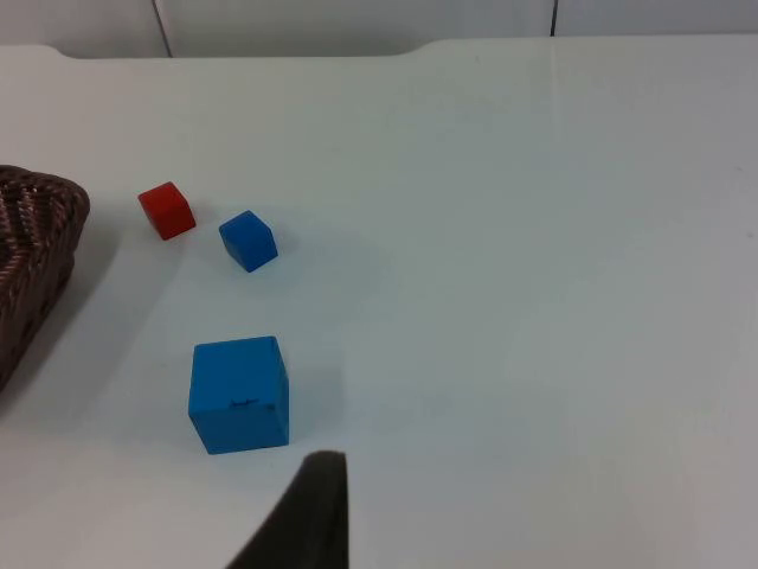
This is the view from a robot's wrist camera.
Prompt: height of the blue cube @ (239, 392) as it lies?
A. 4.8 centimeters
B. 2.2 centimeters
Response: A

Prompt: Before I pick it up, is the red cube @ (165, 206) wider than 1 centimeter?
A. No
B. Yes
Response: B

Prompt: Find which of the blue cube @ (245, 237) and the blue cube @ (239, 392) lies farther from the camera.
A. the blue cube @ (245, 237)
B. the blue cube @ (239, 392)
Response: A

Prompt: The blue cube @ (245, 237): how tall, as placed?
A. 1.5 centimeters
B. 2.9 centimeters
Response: B

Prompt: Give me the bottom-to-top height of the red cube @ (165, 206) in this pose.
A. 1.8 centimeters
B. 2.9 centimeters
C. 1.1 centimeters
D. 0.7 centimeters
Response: B

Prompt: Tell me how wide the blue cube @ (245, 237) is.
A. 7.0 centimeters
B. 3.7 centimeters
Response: B

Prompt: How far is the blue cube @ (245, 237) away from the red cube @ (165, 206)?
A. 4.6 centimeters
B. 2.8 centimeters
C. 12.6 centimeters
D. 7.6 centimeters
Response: D

